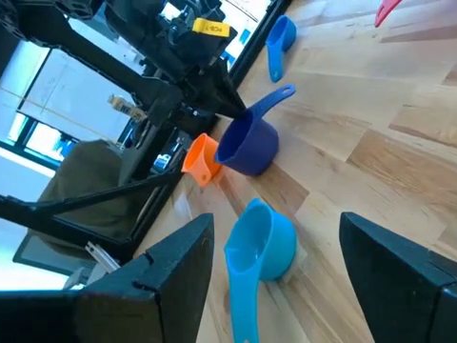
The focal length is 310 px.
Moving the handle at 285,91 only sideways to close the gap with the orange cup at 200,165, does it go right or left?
Left
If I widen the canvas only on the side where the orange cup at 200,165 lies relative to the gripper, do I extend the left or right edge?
Left
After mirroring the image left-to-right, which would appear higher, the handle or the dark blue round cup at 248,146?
The handle
